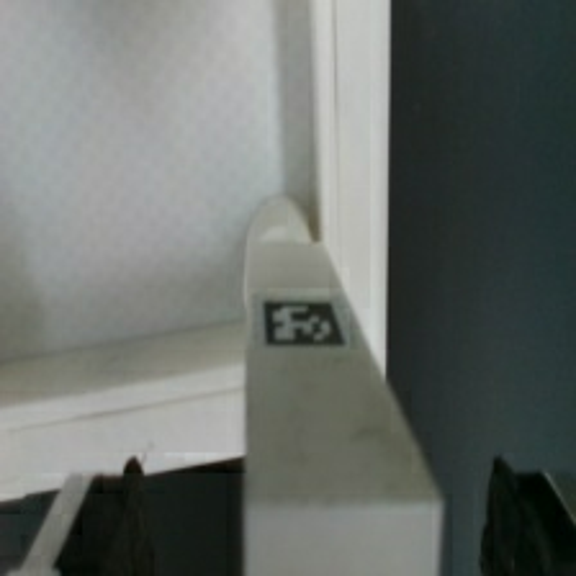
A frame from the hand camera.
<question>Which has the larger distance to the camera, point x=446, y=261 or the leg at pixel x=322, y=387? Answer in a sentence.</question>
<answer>Of point x=446, y=261 and the leg at pixel x=322, y=387, the one with the larger depth is point x=446, y=261.</answer>
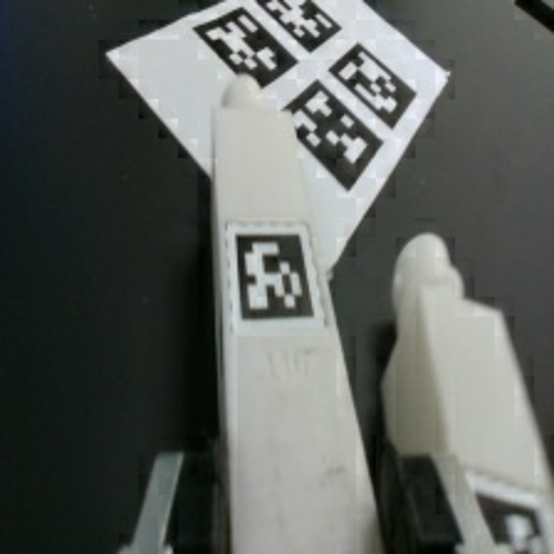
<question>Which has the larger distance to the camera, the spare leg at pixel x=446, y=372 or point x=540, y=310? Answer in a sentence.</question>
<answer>Of the spare leg at pixel x=446, y=372 and point x=540, y=310, the one with the larger depth is point x=540, y=310.</answer>
